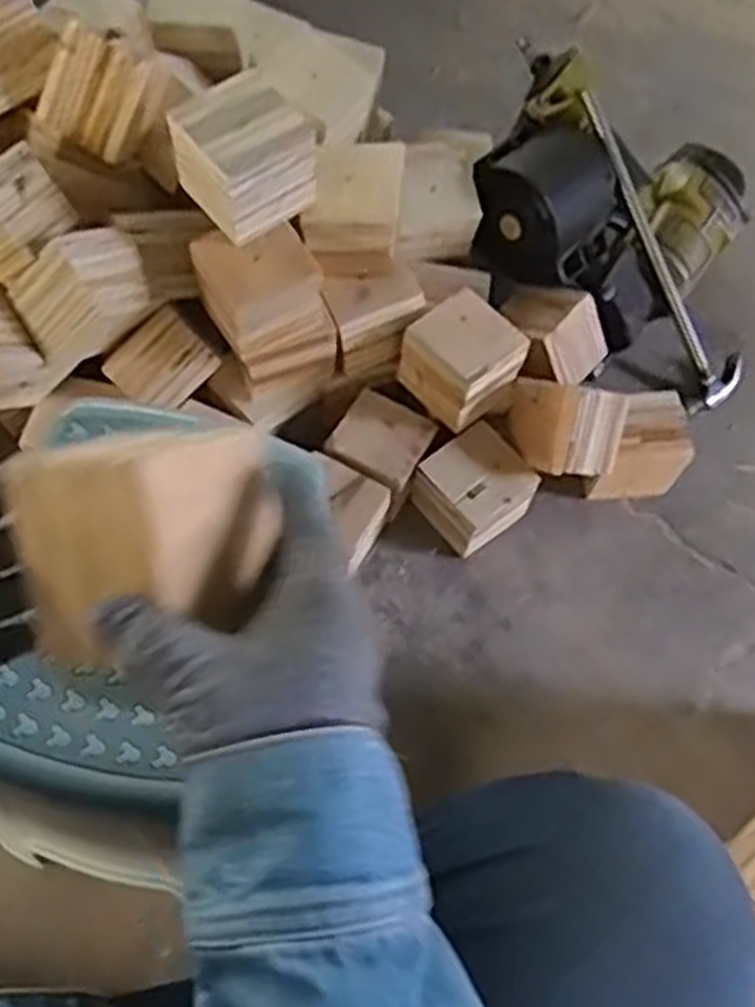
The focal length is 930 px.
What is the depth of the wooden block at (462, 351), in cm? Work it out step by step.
Edges: (418, 402), (504, 316)
Physical span ~ 12.5 cm
Span in pixels = sqrt((504 - 418)**2 + (402 - 316)**2) = 122 px
Distance = focal length * physical span / span in pixels = 930 * 12.5 / 122 = 95.3 cm
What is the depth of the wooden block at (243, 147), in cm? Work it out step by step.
Edges: (211, 87), (286, 222)
Physical span ~ 13.9 cm
Span in pixels = sqrt((286 - 211)**2 + (222 - 87)**2) = 154 px
Distance = focal length * physical span / span in pixels = 930 * 13.9 / 154 = 83.9 cm
